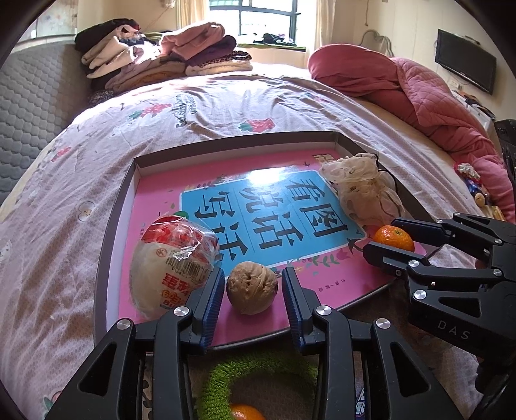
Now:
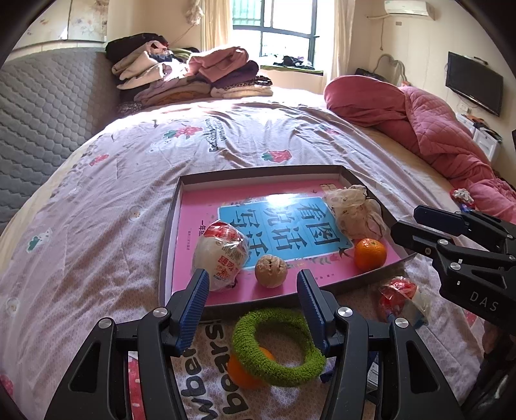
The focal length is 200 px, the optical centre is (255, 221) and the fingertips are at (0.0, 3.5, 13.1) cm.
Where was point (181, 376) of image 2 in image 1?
out of view
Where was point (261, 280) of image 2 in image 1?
[235, 304]
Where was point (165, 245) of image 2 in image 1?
[104, 254]
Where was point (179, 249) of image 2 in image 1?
[127, 257]
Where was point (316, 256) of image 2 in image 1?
[318, 254]
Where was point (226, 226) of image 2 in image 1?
[177, 223]
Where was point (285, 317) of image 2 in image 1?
[278, 365]
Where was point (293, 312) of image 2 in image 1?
[289, 356]
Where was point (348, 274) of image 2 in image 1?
[364, 279]
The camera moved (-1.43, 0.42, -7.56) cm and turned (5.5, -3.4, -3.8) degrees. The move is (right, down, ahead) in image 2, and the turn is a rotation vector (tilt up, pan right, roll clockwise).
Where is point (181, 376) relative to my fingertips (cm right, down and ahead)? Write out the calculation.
Same point in image 1: out of view, so can't triangulate
Depth ≈ 12.4 cm
Right of the camera ≈ -6.4 cm
Down from the camera ≈ 13.3 cm
Offset = (right, down, depth) - fingertips = (-6.4, 13.3, 12.4) - (0.0, 3.5, 13.1) = (-6.4, 9.8, -0.7) cm
Would closing now pinch that exact spot? no
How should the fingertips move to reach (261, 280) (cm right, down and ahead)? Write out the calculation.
Same point in image 1: (235, 304)
Lens distortion: small
With the camera's turn undone = (235, 304) rotated by (-5.5, 3.4, 3.8) degrees = (240, 326)
Disparity in y = 326 - 280 = 46 px
Pixels from centre = 326 - 221 = 105 px
Depth = (focal length × move down - pixels from centre × move ahead) / disparity = (200 × 0.42 - 105 × (-7.56)) / 46 = (84 - (-793.8)) / 46 = 877.8 / 46 = 19.1 cm
Right of the camera ≈ 0.6 cm
Down from the camera ≈ 5.8 cm
Offset = (right, down, depth) - fingertips = (0.6, 5.8, 19.1) - (0.0, 3.5, 13.1) = (0.6, 2.3, 6.0) cm
Would closing now pinch that exact spot? no
